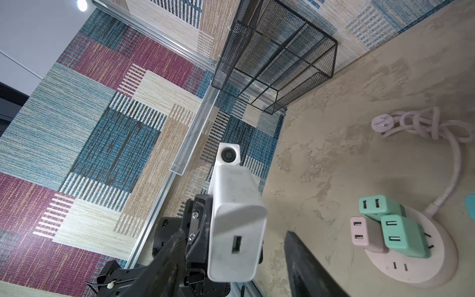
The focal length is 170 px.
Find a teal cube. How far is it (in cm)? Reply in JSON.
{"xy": [403, 232], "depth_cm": 21.1}
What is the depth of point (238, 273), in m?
0.107
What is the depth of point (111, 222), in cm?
61.6
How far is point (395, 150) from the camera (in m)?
0.324
